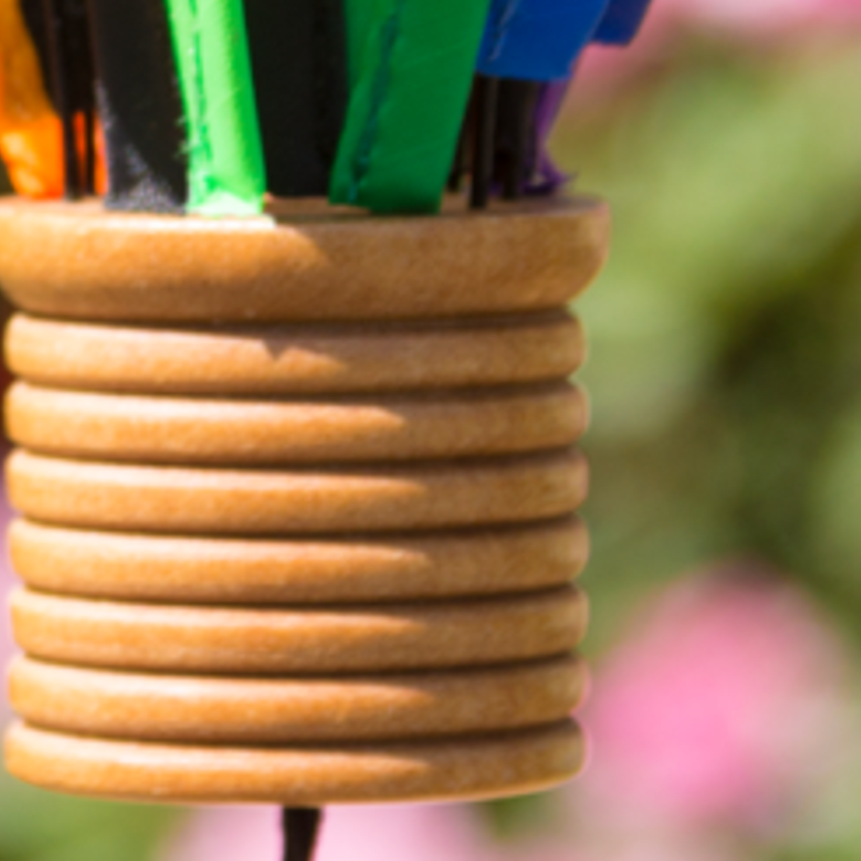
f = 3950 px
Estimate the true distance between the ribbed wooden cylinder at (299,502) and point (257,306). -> 0.6 inches
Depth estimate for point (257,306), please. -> 11.3 inches
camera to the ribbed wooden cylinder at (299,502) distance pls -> 11.3 inches
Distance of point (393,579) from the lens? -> 11.4 inches
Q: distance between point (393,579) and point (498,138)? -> 1.5 inches
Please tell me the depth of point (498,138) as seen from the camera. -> 12.0 inches
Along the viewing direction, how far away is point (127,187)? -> 11.5 inches
